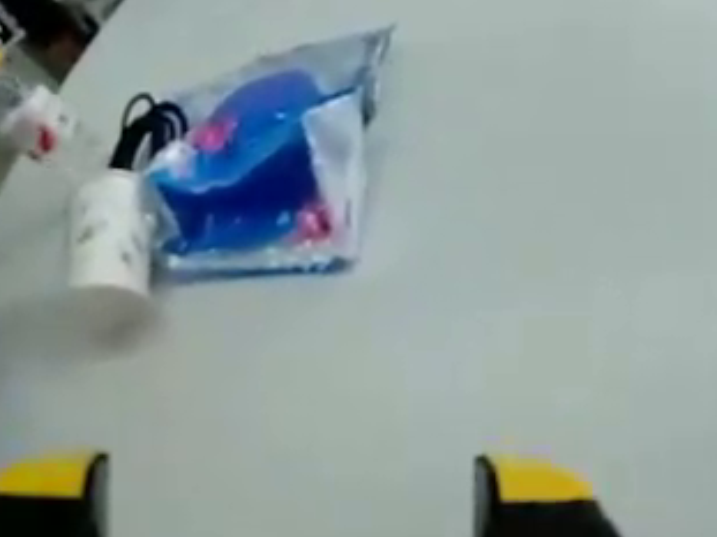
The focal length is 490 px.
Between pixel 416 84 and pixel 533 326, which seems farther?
pixel 416 84

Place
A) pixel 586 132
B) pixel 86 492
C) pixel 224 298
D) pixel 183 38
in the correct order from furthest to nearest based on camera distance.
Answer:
pixel 183 38 → pixel 224 298 → pixel 586 132 → pixel 86 492

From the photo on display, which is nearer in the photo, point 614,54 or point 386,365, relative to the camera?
point 386,365

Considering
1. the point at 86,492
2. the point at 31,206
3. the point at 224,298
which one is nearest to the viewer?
the point at 86,492

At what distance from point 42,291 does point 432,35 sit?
0.393 m

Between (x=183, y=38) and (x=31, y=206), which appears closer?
(x=31, y=206)

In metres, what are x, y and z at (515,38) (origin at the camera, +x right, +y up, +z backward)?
(0.104, 0.142, -0.269)

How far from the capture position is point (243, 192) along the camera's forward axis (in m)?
0.259

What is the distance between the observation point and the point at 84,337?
1.001 ft

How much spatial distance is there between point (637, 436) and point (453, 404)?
73mm

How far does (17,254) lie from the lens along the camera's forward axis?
1.466ft

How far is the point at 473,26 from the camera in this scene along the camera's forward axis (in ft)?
0.958

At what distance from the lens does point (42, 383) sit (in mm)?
302

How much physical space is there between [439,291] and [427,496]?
0.282 feet

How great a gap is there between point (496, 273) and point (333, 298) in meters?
0.078

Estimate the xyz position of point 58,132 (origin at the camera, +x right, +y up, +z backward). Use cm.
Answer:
(-26.6, 12.3, -36.2)

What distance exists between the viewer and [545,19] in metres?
0.266

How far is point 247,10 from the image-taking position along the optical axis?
0.491 metres

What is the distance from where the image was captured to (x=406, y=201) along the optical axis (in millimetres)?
241

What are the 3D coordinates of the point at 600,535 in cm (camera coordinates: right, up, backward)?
(4.6, -4.8, -7.0)

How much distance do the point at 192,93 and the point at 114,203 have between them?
0.509 ft

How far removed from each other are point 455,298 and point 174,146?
215 millimetres

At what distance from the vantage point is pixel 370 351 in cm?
20.7
